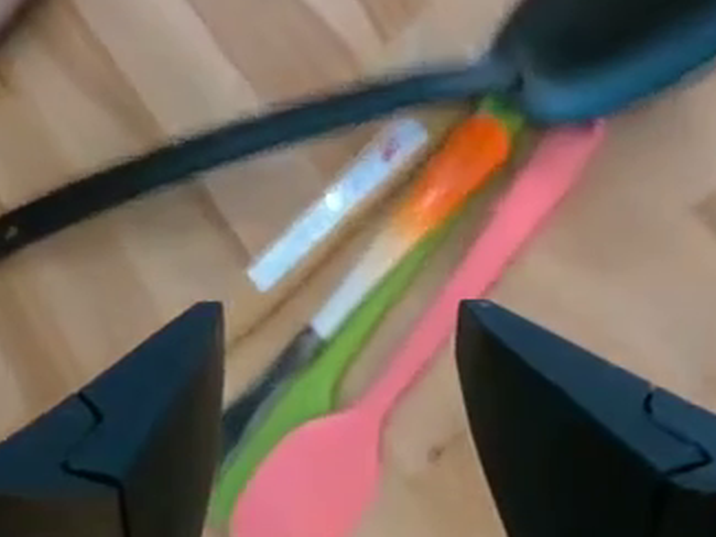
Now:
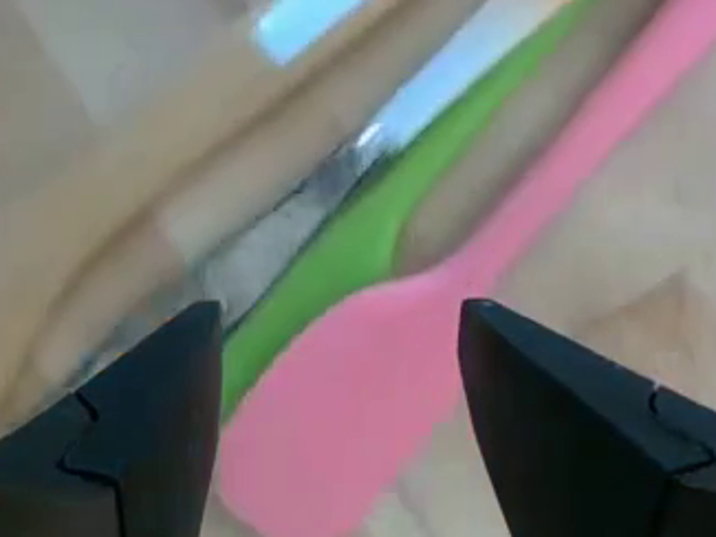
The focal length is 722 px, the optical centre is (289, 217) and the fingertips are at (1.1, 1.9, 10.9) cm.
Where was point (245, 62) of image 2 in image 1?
[249, 290]
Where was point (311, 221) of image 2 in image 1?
[284, 382]
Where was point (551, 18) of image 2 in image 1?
[408, 252]
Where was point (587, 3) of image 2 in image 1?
[428, 242]
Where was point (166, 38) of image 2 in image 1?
[210, 280]
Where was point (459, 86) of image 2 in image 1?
[360, 296]
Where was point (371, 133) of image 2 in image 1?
[313, 327]
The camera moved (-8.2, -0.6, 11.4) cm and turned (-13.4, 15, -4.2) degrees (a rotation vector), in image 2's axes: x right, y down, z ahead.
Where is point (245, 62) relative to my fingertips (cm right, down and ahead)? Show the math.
Same point in image 1: (249, 290)
Lens distortion: small
Corrected for the turn = (249, 290) rotated by (13.4, -15, 4.2) degrees = (51, 108)
Shift in x = 51 - 245 = -194 px
Pixels from centre = 51 - 289 = -238 px
Depth = (focal length × move right - pixels from centre × move ahead) / shift = (722 × (-8.2) - (-238) × 11.4) / (-194) = (-5920.4 - (-2713.2)) / (-194) = -3207.2 / (-194) = 16.5 cm
Right of the camera = (x - centre x) × depth / focal length = (245 - 289) × 16.5 / 722 = -1.0 cm
Down from the camera = (y - centre y) × depth / focal length = (62 - 217) × 16.5 / 722 = -3.5 cm
From the fingertips = (right, down, depth) - fingertips = (-1.0, -3.5, 16.5) - (1.1, 1.9, 10.9) = (-2.1, -5.4, 5.6) cm
Is that point where the fingertips would close? no
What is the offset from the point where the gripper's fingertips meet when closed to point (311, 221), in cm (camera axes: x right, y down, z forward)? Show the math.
Same point in image 1: (284, 382)
Lens distortion: small
Corrected for the turn = (284, 382) rotated by (13.4, -15, 4.2) degrees = (86, 205)
Shift in x = 86 - 311 = -225 px
Pixels from centre = 86 - 289 = -203 px
Depth = (focal length × move right - pixels from centre × move ahead) / shift = (722 × (-8.2) - (-203) × 11.4) / (-225) = (-5920.4 - (-2314.2)) / (-225) = -3606.2 / (-225) = 16.0 cm
Right of the camera = (x - centre x) × depth / focal length = (311 - 289) × 16.0 / 722 = 0.5 cm
Down from the camera = (y - centre y) × depth / focal length = (221 - 217) × 16.0 / 722 = 0.1 cm
From the fingertips = (right, down, depth) - fingertips = (0.5, 0.1, 16.0) - (1.1, 1.9, 10.9) = (-0.6, -1.8, 5.1) cm
Is that point where the fingertips would close? no
